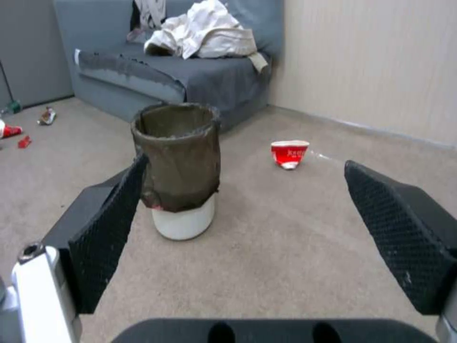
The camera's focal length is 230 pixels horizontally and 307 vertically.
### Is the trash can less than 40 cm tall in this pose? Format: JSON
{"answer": true}

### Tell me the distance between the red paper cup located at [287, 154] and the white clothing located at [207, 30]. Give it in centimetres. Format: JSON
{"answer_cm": 67.3}

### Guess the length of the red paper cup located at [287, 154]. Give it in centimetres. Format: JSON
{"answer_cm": 13.9}

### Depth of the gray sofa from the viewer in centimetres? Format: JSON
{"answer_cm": 135.9}

